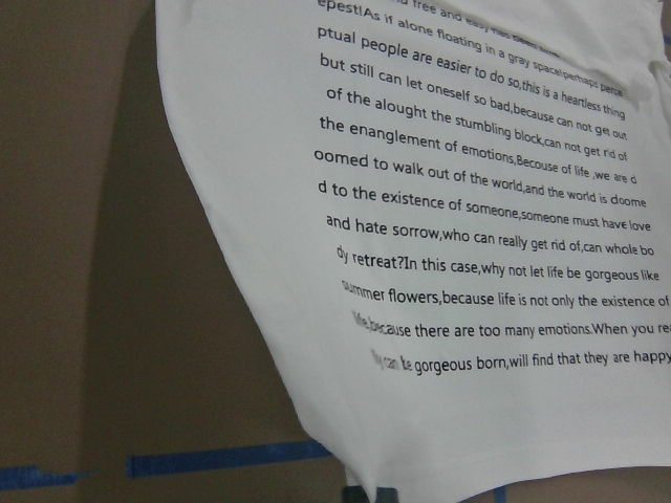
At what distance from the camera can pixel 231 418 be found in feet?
0.844

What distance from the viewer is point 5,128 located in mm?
239

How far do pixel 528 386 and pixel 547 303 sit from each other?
0.067 metres

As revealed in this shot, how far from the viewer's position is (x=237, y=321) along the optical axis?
26.9cm

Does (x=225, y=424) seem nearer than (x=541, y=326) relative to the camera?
Yes

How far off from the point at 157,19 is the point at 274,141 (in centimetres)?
9.4

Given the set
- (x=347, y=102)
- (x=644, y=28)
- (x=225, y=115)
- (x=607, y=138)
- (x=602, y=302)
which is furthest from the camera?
(x=644, y=28)

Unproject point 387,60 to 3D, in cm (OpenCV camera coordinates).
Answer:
(3.7, -14.0, 35.1)

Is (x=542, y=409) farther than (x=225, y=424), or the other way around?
(x=542, y=409)

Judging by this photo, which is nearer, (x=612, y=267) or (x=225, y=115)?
(x=225, y=115)

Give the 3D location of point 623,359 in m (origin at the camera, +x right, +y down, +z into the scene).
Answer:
(0.233, 0.086, 0.395)

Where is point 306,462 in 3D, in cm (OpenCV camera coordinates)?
(-1.6, 11.5, 27.0)

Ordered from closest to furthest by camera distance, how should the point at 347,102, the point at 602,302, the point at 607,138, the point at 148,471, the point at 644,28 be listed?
the point at 148,471
the point at 347,102
the point at 602,302
the point at 607,138
the point at 644,28

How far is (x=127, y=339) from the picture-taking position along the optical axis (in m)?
0.244

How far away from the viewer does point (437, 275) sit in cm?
33.3

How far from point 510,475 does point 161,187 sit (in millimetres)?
284

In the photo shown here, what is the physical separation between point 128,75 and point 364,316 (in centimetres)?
19.4

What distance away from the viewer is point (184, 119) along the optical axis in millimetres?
273

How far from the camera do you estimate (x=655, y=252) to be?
443mm

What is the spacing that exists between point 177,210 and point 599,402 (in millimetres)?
337

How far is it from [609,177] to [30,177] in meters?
0.443

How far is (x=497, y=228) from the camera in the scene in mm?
365

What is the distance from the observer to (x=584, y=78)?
446 millimetres
